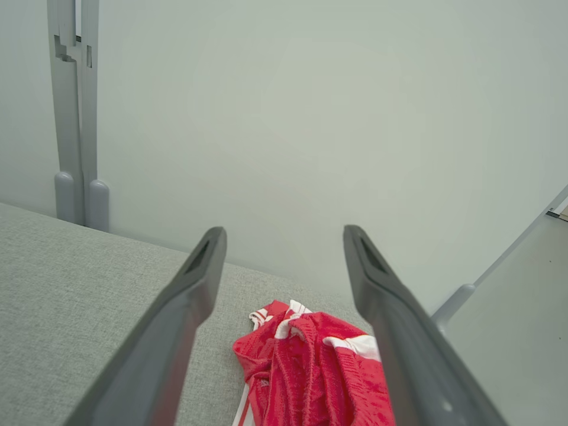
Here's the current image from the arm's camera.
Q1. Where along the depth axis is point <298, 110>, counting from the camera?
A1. 20.8 inches

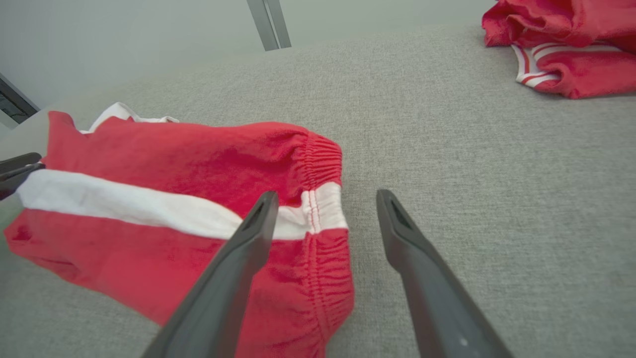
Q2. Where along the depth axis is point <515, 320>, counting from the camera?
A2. 4.0 inches

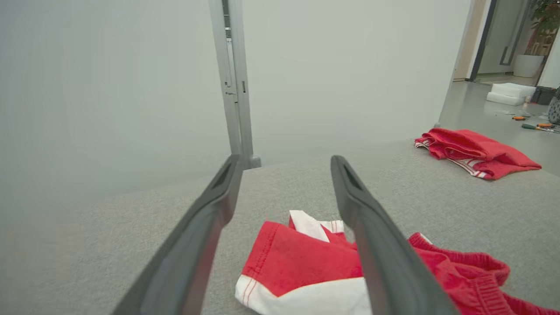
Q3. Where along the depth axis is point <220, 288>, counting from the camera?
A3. 8.5 inches

